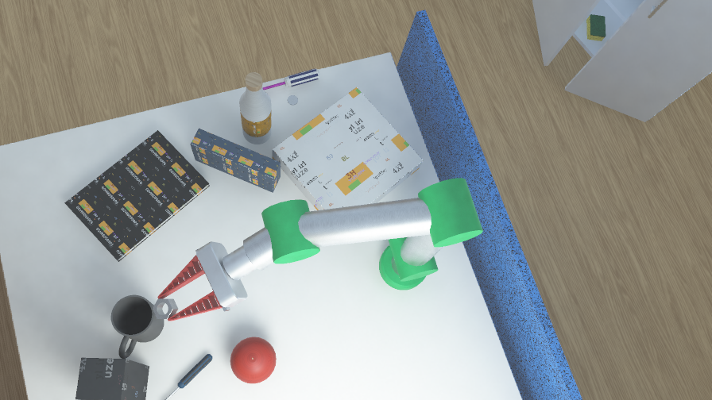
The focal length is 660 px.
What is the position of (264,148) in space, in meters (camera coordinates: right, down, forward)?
(-0.191, -0.107, 1.375)

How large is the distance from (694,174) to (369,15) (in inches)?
51.36

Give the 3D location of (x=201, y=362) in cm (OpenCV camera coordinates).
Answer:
(-28.6, 30.1, 122.1)

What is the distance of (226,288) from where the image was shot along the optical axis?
101.0cm

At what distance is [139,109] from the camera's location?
2.197 meters

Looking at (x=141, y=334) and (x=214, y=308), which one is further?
(x=141, y=334)

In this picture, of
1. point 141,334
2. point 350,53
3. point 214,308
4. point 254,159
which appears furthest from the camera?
point 350,53

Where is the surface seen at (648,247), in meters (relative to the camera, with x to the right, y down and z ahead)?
(1.002, 0.162, 2.263)

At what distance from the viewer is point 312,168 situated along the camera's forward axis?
1.319 m

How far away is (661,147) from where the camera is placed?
2.385 metres

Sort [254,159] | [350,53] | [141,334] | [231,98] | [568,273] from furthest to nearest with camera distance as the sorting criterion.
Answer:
[350,53]
[568,273]
[231,98]
[254,159]
[141,334]

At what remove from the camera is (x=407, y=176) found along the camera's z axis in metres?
1.371

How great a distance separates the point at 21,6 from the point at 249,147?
1393 millimetres

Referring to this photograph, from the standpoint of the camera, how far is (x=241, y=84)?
89.22 inches

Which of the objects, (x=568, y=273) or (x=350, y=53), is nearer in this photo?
(x=568, y=273)

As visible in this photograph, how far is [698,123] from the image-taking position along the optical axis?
2.433 metres

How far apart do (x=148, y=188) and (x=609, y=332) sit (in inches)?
61.90

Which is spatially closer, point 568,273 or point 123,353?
point 123,353

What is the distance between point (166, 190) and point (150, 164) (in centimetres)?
6.5

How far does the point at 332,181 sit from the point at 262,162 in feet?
0.475

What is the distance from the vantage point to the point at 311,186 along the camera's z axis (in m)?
1.307

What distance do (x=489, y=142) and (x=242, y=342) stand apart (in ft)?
4.535

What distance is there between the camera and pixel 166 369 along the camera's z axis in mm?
1224
